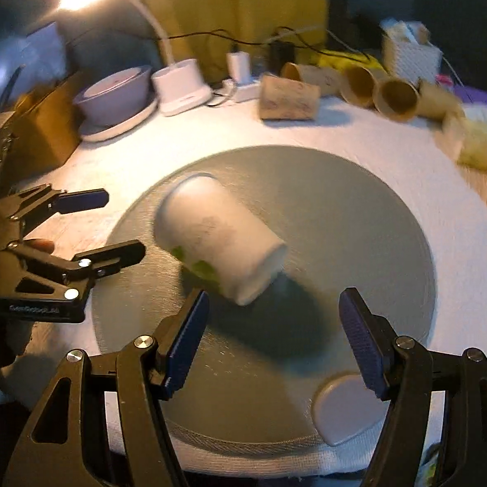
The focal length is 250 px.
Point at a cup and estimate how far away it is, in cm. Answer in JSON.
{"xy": [220, 239], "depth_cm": 15.1}
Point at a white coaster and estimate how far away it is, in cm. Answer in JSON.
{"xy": [344, 407], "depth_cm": 12.5}
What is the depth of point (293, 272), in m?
0.198
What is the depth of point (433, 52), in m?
0.313
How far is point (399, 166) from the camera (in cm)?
27.5
